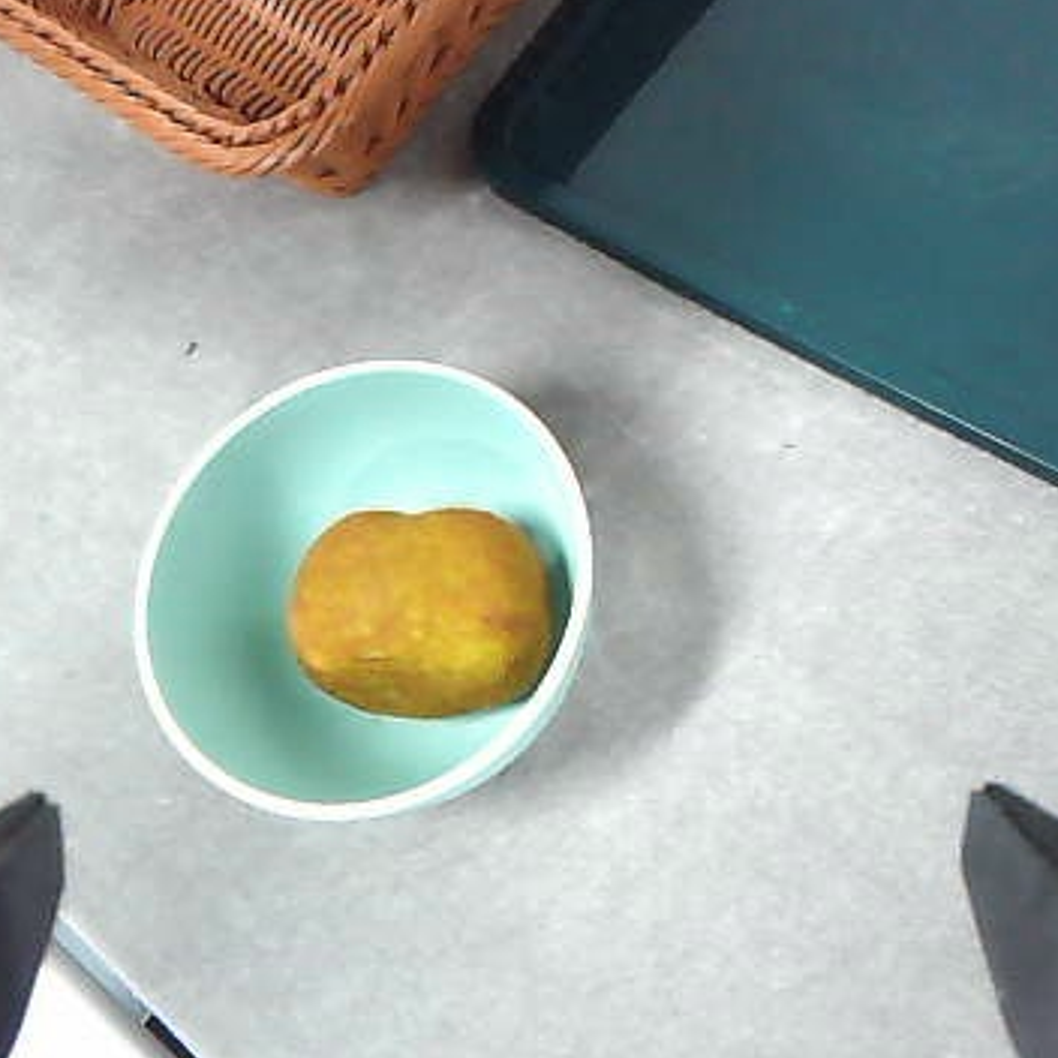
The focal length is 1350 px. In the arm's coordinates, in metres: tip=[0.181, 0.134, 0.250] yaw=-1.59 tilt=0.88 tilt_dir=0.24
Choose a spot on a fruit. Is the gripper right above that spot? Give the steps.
Fruit: pixel (419, 614)
Going straight down, the gripper lands at: (797, 1055)
Error right in the picture ~ -0.080 m
Error up in the picture ~ 0.099 m
Picture right, in the arm's axes = (cos(yaw), sin(yaw)) = (cos(-1.59), sin(-1.59)) = (-0.019, -1.000)
Picture up, in the arm's axes = (-sin(yaw), cos(yaw)) = (1.000, -0.019)
Move = error right * picture right + error up * picture up = -0.080 * (-0.019, -1.000) + 0.099 * (1.000, -0.019) = (0.101, 0.078) m
Goal = tip + move = (0.181, 0.134) + (0.101, 0.078) = (0.282, 0.212) m
Length of the move = sqrt(0.101**2 + 0.078**2) = 0.128 m
Lined up (within 0.02 m)? 0.128 >= 0.02, so no
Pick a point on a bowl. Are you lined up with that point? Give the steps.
Bowl: pixel (380, 434)
Going straight down, the gripper lands at: (797, 1055)
Error right in the picture ~ -0.101 m
Error up in the picture ~ 0.165 m
Picture right, in the arm's axes = (cos(yaw), sin(yaw)) = (cos(-1.59), sin(-1.59)) = (-0.019, -1.000)
Picture up, in the arm's axes = (-sin(yaw), cos(yaw)) = (1.000, -0.019)
Move = error right * picture right + error up * picture up = -0.101 * (-0.019, -1.000) + 0.165 * (1.000, -0.019) = (0.167, 0.098) m
Goal = tip + move = (0.181, 0.134) + (0.167, 0.098) = (0.348, 0.232) m
Length of the move = sqrt(0.167**2 + 0.098**2) = 0.194 m
Lined up (within 0.02 m)? 0.194 >= 0.02, so no
